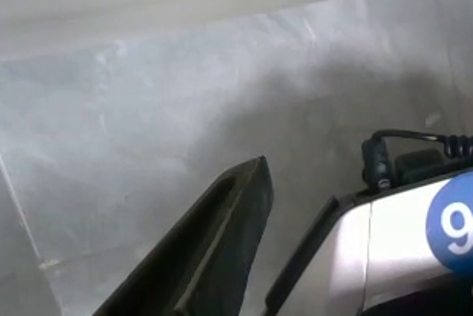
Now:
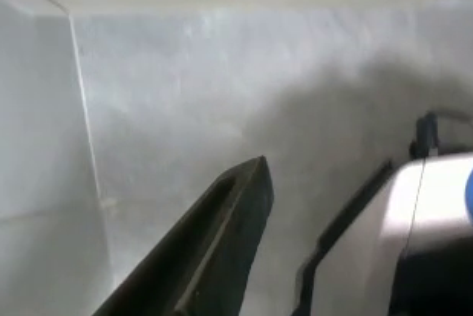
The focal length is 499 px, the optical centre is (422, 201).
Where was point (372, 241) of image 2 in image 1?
[324, 297]
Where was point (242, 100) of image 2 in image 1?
[178, 128]
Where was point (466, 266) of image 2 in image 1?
[438, 309]
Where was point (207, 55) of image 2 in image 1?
[129, 83]
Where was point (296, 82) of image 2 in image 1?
[236, 98]
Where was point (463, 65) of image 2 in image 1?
[428, 49]
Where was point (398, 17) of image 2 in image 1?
[345, 4]
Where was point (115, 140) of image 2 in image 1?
[44, 193]
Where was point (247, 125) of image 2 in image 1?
[188, 154]
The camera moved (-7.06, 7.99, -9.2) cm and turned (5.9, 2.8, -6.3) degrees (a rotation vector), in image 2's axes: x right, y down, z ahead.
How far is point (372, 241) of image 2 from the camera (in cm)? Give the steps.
Match in image 1: (324, 297)
Lens distortion: small
Corrected for the turn = (324, 297) rotated by (-5.9, -2.8, 6.3) degrees = (282, 340)
Parallax in y = 340 - 241 = 99 px
Pixels from centre = 340 - 201 = 139 px
Depth = (focal length * move down - pixels from centre * move ahead) / parallax = (499 * 7.99 - 139 * (-9.2)) / 99 = (3987.01 - (-1278.8)) / 99 = 5265.81 / 99 = 53.2 cm
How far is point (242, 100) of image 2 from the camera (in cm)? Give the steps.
Match in image 1: (178, 128)
Lens distortion: small
Corrected for the turn = (178, 128) rotated by (-5.9, -2.8, 6.3) degrees = (157, 151)
Parallax in x = 157 - 242 = -85 px
Pixels from centre = 157 - 422 = -265 px
Depth = (focal length * move right - pixels from centre * move ahead) / parallax = (499 * (-7.06) - (-265) * (-9.2)) / (-85) = (-3522.94 - 2438) / (-85) = -5960.94 / (-85) = 70.1 cm
